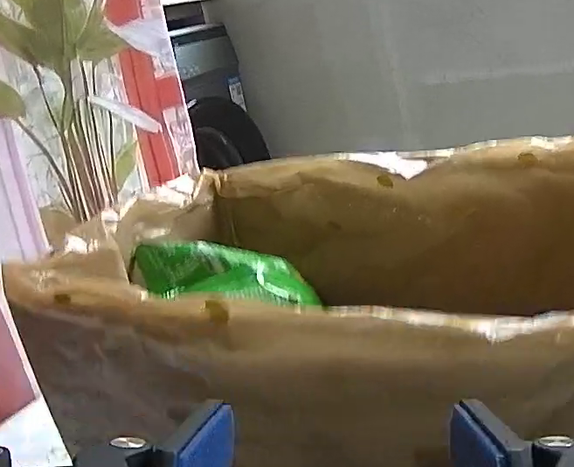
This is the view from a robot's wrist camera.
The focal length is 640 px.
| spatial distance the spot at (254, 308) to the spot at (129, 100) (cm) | 66.9 |
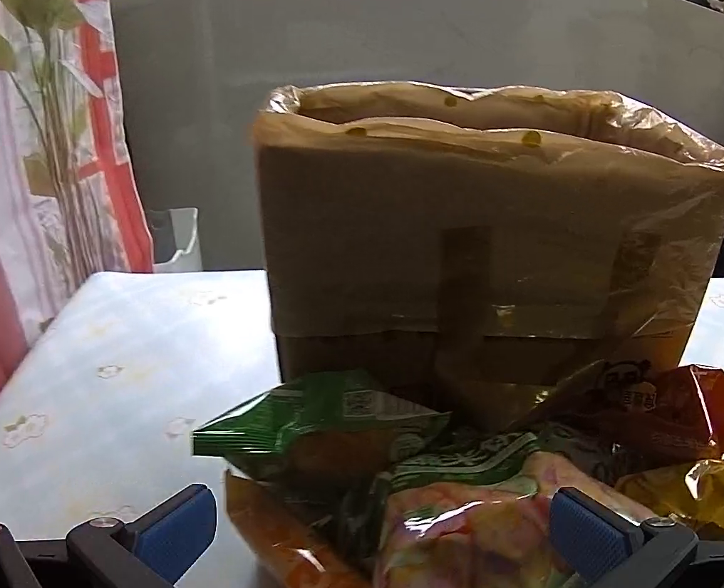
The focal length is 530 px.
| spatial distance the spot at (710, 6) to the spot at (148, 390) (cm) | 210.6 |
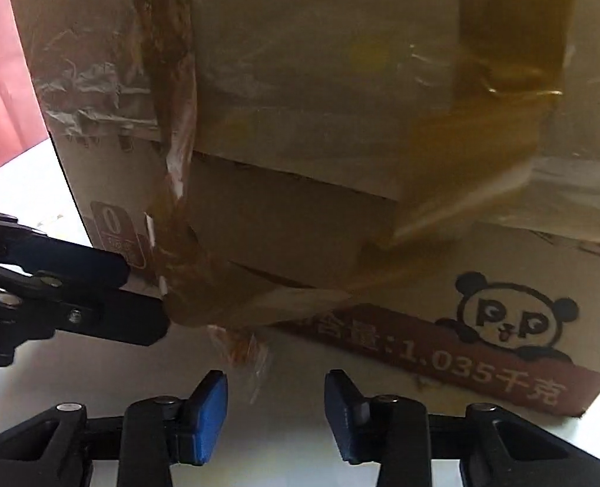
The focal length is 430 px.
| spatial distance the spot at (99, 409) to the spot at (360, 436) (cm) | 13.8 |
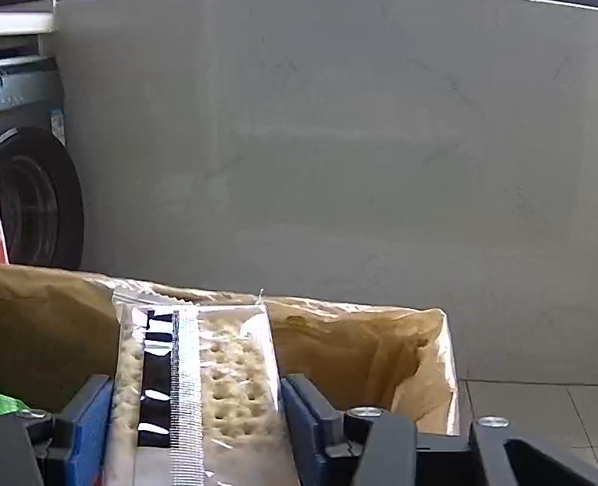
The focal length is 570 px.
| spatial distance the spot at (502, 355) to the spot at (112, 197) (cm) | 112.0 |
